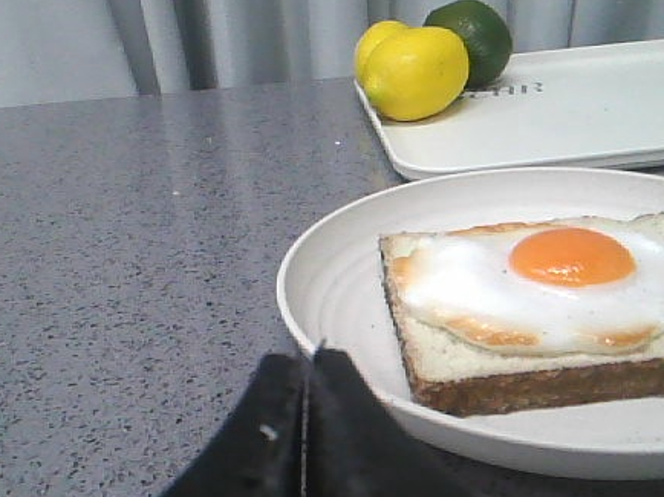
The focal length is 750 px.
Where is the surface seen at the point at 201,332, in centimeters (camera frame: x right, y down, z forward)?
(-5.2, 3.4, 29.9)

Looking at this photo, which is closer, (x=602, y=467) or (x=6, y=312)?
(x=602, y=467)

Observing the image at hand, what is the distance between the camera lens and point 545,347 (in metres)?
0.23

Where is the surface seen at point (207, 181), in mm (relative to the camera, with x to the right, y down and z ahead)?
(-77, -42, 461)

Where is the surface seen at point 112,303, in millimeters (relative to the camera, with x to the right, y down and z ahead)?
(-97, 24, 327)

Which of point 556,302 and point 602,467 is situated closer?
point 602,467

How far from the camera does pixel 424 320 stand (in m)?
0.26

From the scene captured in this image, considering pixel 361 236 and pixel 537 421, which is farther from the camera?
pixel 361 236

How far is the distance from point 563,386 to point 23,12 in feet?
1.94

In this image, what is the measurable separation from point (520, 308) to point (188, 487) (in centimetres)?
18.7

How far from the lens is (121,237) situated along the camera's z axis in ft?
1.29

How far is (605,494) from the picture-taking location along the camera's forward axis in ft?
0.69

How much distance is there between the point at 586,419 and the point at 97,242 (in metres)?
0.26

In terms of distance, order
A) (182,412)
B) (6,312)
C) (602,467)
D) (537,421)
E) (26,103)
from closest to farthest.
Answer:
(602,467) → (537,421) → (182,412) → (6,312) → (26,103)

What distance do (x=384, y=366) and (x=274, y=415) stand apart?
0.17 metres

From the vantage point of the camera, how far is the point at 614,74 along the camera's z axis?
60.2 centimetres

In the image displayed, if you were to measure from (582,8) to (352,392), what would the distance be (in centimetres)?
68.6

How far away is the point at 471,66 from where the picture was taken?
570 mm

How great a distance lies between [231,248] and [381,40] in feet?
0.87

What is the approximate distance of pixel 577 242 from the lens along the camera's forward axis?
27.9 centimetres

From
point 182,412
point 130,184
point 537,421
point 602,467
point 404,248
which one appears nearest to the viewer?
point 602,467

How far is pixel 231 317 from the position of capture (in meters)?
0.31

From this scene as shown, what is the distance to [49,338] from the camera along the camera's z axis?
304mm
